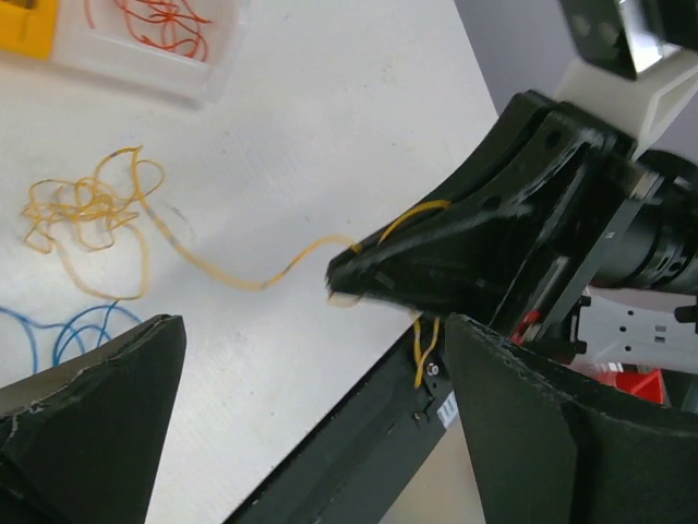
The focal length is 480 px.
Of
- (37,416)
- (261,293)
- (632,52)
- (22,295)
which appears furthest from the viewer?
(261,293)

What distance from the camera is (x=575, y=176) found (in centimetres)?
18.7

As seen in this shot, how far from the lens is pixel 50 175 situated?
30.8 centimetres

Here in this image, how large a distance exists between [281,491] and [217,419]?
0.094 metres

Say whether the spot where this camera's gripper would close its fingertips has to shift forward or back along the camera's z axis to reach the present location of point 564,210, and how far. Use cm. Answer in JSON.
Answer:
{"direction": "forward", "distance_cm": 4.7}

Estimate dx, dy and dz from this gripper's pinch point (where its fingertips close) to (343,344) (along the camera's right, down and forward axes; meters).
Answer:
(0.005, 0.060, 0.313)

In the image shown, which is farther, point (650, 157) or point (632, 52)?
point (650, 157)

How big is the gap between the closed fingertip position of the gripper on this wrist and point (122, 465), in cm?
6.7

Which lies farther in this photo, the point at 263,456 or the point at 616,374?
the point at 616,374

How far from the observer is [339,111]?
47.7cm

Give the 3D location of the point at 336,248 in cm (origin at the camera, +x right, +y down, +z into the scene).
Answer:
(-1.3, -1.3, 46.4)

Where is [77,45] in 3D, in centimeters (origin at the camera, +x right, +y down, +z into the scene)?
(-17.4, -13.9, 29.2)

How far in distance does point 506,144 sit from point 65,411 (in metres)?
0.191

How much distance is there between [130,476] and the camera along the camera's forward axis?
10.3 centimetres

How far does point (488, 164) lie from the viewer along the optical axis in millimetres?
209

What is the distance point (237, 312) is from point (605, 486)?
1.145ft

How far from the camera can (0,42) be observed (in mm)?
273

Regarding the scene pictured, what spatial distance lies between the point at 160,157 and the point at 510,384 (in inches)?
13.06

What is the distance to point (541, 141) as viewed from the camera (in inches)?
7.63

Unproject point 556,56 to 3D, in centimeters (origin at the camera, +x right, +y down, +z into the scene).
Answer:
(26.5, -26.4, 62.3)

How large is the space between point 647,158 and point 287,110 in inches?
12.28

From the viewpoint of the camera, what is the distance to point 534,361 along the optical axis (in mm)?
104

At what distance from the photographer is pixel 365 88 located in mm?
501

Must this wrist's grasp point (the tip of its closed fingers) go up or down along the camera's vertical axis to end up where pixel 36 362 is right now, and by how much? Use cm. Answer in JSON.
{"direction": "down", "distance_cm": 4.7}

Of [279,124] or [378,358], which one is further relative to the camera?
[378,358]

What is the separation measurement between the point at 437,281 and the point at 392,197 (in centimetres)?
31.0

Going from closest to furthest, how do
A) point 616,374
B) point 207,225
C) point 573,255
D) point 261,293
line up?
point 573,255, point 207,225, point 261,293, point 616,374
